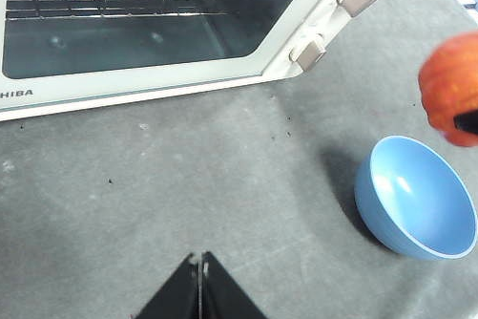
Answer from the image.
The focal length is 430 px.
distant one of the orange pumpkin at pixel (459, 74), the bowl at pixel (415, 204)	the bowl
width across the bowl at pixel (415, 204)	12.8 centimeters
